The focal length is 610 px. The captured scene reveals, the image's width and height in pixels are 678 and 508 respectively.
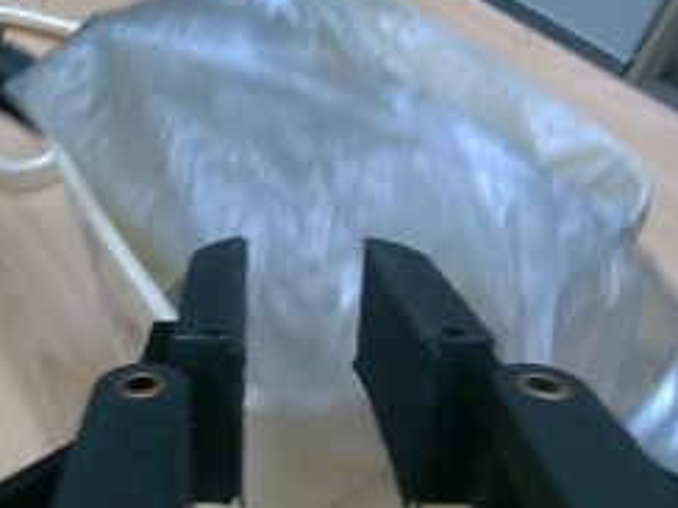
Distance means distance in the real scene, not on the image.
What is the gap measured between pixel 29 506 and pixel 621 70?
1732 millimetres

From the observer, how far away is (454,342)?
0.076 m

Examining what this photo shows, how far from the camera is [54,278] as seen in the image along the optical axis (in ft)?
1.011

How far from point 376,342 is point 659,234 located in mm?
360

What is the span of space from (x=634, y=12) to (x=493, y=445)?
166.0cm

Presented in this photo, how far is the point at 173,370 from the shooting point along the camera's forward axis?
2.70 inches

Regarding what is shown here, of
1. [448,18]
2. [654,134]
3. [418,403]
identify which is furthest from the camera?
[448,18]

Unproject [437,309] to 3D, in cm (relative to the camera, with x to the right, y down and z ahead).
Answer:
(1.3, 0.7, 8.3)

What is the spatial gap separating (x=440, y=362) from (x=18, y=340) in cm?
27.0

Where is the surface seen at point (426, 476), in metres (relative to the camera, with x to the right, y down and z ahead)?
(0.011, 0.029, 0.080)

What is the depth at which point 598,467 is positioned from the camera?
0.197 feet

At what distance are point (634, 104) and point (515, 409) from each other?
0.486 metres

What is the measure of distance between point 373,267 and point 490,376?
29mm

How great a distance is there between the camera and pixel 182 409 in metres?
0.063

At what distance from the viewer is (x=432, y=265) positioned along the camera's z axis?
9.7cm

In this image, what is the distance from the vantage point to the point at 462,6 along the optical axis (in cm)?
55.7

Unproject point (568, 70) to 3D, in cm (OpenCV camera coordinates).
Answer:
(18.0, -14.7, 51.0)

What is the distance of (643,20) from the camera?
58.29 inches

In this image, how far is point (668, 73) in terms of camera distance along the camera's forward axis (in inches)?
66.01

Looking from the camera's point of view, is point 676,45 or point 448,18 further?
point 676,45

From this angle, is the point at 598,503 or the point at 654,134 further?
the point at 654,134

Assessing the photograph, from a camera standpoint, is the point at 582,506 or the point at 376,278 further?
the point at 376,278

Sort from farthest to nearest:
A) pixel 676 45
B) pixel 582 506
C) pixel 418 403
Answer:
1. pixel 676 45
2. pixel 418 403
3. pixel 582 506
